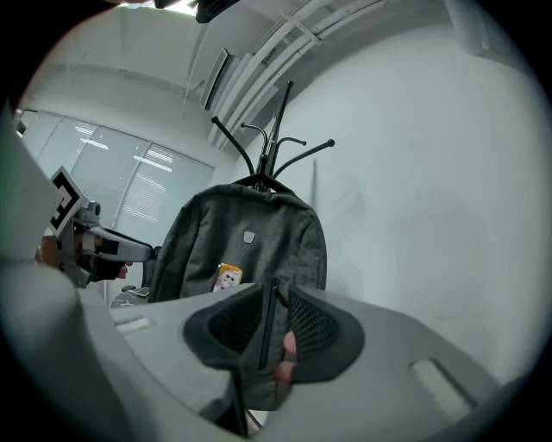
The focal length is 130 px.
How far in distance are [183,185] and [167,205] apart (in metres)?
0.378

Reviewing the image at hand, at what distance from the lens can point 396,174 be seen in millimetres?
296

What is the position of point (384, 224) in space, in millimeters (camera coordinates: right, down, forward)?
(292, 11, 299)

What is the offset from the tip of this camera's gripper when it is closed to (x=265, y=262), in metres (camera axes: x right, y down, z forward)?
(-0.015, 0.024, 0.120)

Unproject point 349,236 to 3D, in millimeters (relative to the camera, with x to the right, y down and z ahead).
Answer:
(221, 52, 369)

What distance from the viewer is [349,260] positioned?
34.6cm

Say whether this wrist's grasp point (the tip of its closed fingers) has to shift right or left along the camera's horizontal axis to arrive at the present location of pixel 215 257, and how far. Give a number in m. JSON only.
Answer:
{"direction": "left", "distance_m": 0.106}

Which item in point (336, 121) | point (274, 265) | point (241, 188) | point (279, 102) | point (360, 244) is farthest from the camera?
point (279, 102)

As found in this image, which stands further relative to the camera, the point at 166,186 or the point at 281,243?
the point at 166,186

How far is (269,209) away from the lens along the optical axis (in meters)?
0.258

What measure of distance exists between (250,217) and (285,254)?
0.101m

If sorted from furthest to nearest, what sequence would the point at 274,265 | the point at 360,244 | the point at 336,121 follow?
the point at 336,121, the point at 360,244, the point at 274,265

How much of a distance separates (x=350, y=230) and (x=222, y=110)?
6.667 ft

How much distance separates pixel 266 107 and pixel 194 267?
2.245m

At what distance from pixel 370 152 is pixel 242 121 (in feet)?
5.871

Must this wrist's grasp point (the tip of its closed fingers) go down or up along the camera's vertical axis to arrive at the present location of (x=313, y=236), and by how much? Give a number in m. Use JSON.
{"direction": "up", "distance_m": 0.026}

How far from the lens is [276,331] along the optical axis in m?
0.181

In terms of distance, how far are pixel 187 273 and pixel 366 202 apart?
488 mm

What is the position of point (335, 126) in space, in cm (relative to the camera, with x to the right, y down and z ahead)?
(29.1, -47.4, 54.6)

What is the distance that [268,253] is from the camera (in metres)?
0.232

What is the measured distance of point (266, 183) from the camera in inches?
11.79

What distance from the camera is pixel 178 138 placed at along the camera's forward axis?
63.15 inches

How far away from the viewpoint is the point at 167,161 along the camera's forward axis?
150.6 centimetres

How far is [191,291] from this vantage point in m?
0.186

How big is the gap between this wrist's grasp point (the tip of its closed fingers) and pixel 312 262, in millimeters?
113

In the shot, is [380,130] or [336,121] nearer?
[380,130]

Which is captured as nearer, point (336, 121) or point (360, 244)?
point (360, 244)
